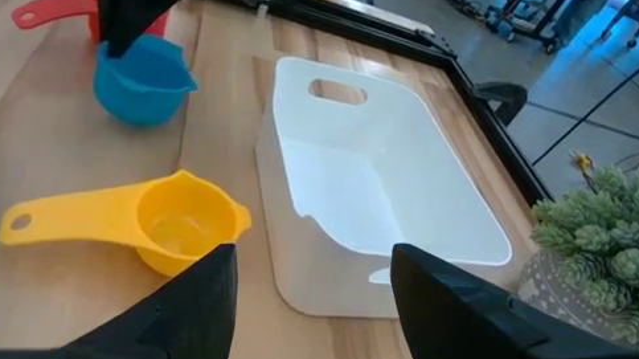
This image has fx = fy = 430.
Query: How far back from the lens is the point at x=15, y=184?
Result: around 265 mm
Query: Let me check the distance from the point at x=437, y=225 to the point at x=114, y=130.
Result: around 272 mm
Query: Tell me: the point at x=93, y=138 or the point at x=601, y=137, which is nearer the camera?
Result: the point at x=93, y=138
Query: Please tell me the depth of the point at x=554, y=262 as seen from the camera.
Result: around 341 mm
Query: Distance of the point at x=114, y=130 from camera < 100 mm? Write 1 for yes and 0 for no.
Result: 0
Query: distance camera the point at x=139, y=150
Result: around 333 mm
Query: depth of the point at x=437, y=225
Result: around 350 mm
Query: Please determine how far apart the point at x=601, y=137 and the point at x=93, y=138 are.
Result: around 3960 mm
